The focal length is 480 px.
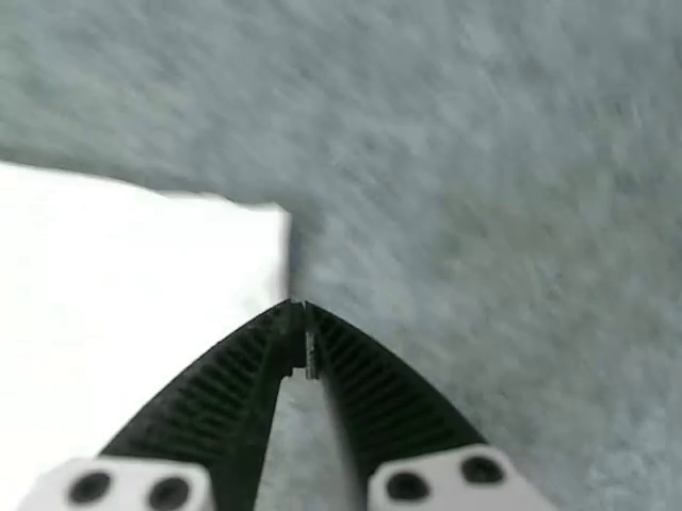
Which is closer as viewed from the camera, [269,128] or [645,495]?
[269,128]

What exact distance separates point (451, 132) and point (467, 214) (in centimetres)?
3.0

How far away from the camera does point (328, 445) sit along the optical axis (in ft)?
0.665

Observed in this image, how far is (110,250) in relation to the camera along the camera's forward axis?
17.3 cm

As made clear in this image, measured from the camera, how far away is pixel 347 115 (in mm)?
163

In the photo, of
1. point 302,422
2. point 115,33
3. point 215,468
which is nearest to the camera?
point 215,468

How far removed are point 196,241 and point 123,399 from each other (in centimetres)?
7.3

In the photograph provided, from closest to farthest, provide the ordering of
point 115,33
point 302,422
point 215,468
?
point 215,468
point 115,33
point 302,422

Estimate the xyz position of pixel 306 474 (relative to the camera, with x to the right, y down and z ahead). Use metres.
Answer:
(-0.012, 0.096, 0.207)

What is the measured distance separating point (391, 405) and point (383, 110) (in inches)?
4.08

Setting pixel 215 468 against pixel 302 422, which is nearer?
pixel 215 468

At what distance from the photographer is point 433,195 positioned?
0.173 meters

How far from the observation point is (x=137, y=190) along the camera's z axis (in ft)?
0.548

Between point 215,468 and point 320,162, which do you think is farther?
point 320,162

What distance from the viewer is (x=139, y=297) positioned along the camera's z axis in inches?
7.02

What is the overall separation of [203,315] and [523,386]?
0.431ft

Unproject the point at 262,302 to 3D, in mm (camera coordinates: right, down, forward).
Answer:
(-27, 21, 182)

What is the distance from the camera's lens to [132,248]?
17.3 centimetres

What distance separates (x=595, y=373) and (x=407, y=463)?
0.506 feet

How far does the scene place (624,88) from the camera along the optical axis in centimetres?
16.4

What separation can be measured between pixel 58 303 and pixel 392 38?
15.0 cm

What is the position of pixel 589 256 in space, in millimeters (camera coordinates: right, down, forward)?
(95, 3, 182)

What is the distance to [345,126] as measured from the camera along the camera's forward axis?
0.164m
